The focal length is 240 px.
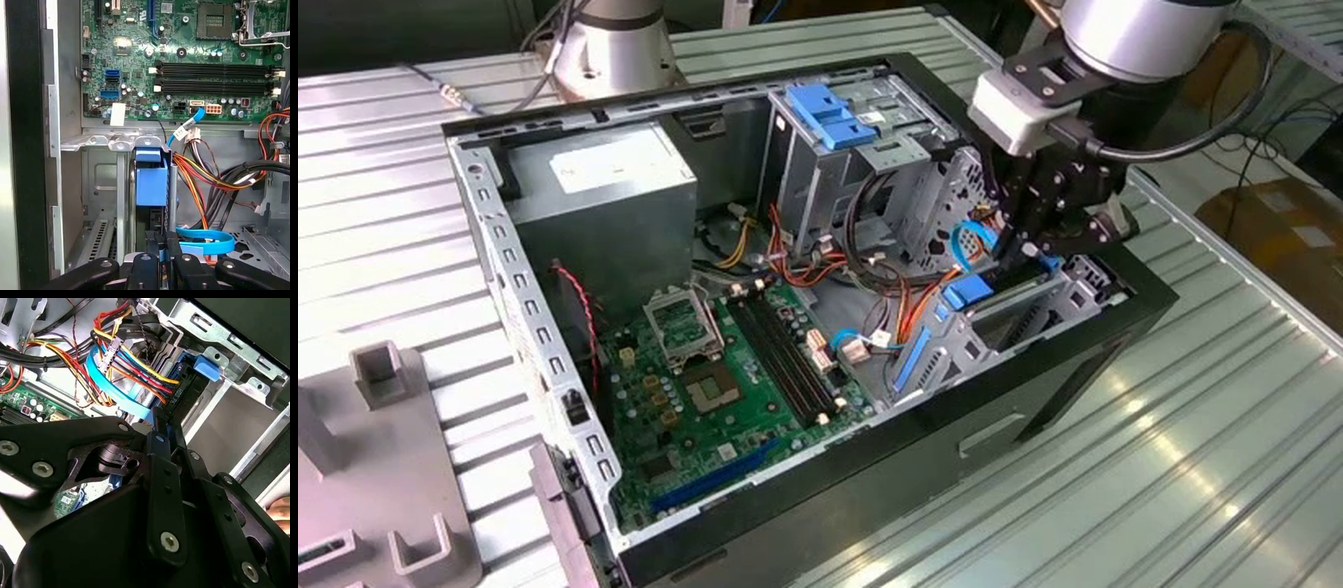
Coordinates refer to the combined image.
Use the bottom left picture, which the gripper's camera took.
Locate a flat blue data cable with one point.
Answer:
(105, 380)

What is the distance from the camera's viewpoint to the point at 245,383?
0.155 metres

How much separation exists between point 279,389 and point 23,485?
0.149 meters

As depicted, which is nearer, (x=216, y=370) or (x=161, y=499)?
(x=161, y=499)

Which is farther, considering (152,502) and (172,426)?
(172,426)

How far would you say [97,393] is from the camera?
23.9 cm

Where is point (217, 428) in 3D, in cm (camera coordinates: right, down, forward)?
(8.1, -1.6, 26.8)

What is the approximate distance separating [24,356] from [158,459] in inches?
7.56

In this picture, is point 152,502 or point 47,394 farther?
point 47,394

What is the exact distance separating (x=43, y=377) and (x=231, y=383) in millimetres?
232

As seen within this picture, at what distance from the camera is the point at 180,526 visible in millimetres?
73

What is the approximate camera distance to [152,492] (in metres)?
0.081

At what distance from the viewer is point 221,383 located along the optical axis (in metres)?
0.159

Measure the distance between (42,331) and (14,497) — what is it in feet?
0.853

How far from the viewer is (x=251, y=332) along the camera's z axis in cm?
12.8

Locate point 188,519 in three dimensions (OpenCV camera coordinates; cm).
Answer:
(1.6, 2.8, 8.6)

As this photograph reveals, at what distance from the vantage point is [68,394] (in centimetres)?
30.3

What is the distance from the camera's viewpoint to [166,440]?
122mm
